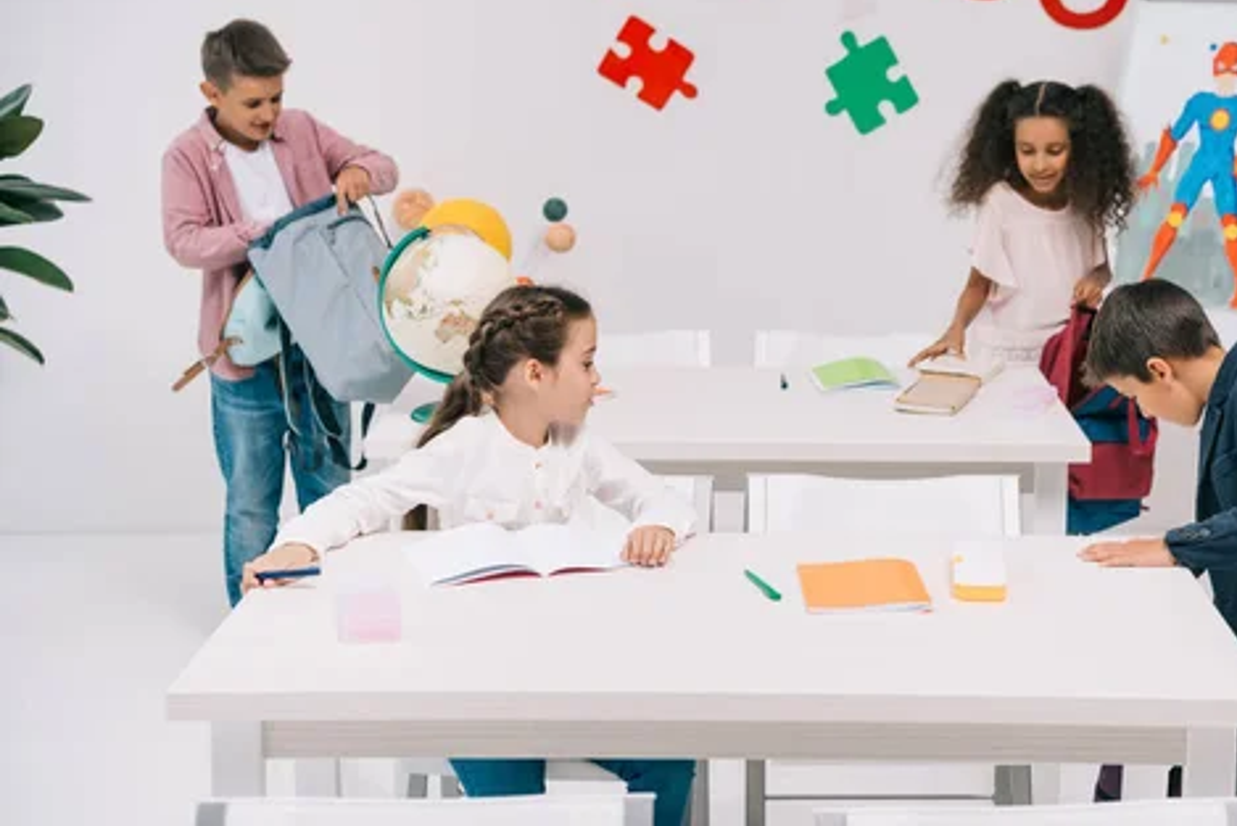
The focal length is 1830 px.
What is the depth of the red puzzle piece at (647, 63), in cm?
488.3
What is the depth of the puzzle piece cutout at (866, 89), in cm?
491.8
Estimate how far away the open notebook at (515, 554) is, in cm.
256.8
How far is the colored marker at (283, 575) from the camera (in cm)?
249.4
